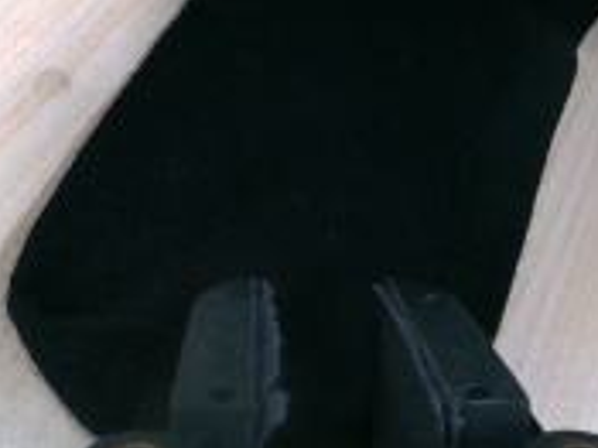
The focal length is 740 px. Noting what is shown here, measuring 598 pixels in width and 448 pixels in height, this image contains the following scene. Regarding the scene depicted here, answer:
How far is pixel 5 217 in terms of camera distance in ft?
0.371

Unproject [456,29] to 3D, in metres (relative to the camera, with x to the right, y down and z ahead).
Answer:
(0.035, -0.043, 0.172)

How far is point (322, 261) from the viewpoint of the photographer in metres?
0.113

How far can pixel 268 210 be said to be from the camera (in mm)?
116

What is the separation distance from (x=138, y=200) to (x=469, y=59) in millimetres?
92

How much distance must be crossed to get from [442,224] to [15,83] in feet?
0.256

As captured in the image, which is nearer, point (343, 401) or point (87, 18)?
point (343, 401)

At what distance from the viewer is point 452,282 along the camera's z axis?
0.411 feet

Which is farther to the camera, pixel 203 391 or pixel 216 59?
pixel 216 59

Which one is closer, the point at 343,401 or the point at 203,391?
the point at 203,391

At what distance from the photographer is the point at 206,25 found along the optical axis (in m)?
0.142

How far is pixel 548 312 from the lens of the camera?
5.68 inches

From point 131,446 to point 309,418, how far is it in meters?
0.033

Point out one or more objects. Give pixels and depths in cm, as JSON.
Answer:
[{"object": "black sock", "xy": [346, 141], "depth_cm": 13.4}]

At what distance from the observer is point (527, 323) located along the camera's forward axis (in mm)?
140

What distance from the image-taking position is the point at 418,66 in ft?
0.518

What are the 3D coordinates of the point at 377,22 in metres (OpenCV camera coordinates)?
(0.016, -0.042, 0.162)

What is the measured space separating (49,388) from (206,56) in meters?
0.068
